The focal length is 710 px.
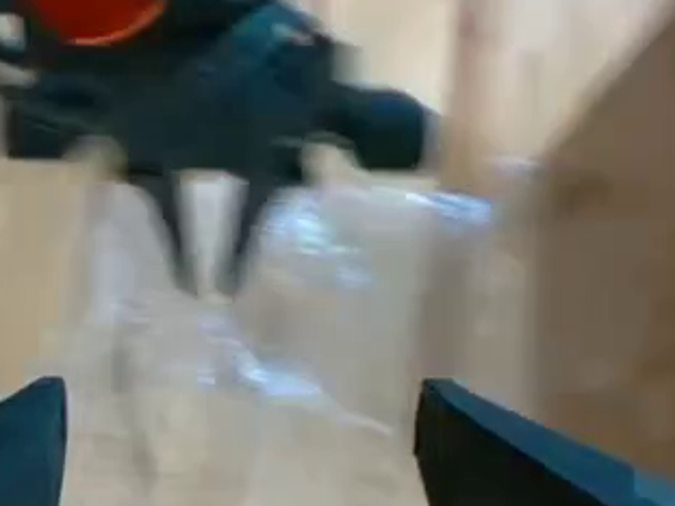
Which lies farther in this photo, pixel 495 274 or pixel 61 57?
pixel 495 274

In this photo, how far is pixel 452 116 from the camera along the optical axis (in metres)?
0.511

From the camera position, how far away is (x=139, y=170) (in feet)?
0.956

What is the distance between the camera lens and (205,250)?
44.9 cm

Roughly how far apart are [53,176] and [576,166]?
1.151 ft

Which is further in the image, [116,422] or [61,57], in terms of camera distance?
[116,422]

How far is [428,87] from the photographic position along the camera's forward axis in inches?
20.42

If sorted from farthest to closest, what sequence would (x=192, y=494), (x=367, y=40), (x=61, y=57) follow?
(x=367, y=40)
(x=192, y=494)
(x=61, y=57)

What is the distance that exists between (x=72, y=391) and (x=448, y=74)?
336 millimetres

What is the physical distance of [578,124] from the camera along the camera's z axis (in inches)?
20.45

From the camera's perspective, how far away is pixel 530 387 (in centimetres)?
44.5

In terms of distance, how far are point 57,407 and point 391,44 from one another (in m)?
0.477

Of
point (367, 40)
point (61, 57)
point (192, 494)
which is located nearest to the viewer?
point (61, 57)

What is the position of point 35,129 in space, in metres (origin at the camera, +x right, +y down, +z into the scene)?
(-0.121, -0.050, 0.268)

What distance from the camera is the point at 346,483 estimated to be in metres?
0.410

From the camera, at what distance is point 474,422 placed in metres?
0.094

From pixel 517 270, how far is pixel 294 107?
0.264 meters

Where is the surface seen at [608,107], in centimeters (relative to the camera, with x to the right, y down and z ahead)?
(16.9, -9.2, 50.2)

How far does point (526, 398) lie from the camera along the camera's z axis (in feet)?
1.451

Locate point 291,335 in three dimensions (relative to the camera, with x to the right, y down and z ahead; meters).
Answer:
(-0.030, 0.052, 0.439)

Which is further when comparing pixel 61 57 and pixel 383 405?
pixel 383 405

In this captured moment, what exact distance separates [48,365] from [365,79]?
0.963ft

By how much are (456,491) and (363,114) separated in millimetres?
221
